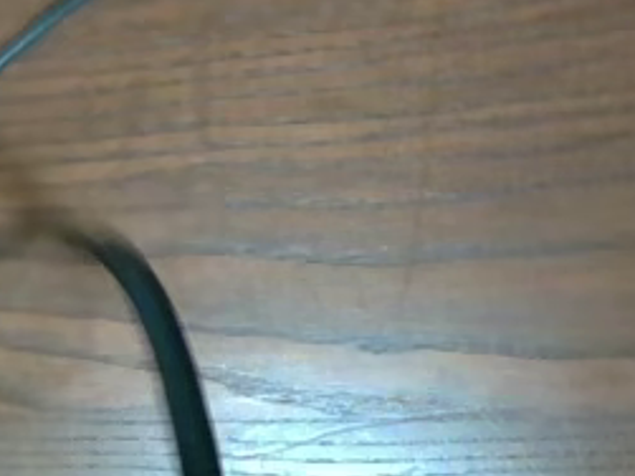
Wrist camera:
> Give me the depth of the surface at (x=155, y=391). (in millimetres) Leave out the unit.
264
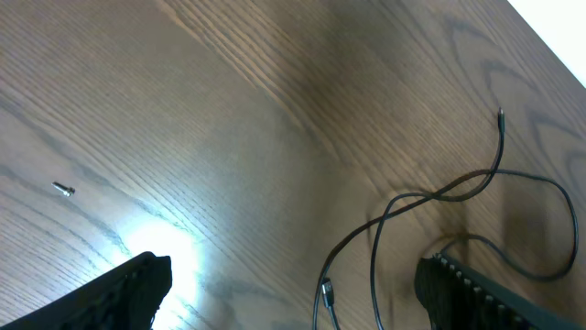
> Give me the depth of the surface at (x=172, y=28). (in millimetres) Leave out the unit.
345
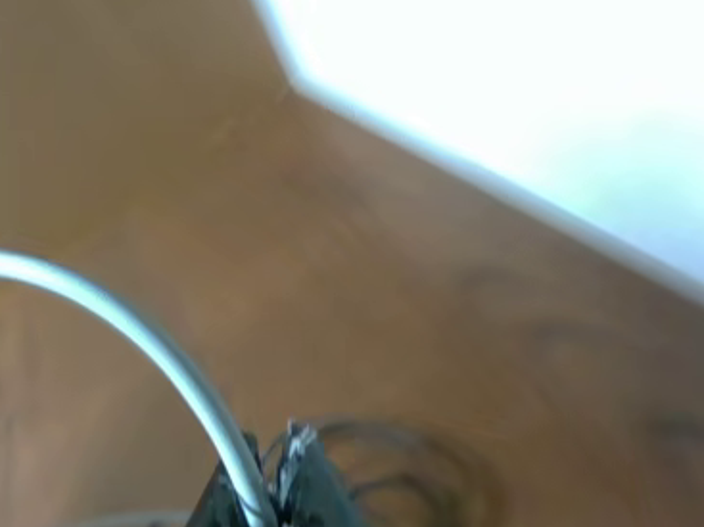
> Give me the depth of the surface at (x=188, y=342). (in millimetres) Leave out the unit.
654
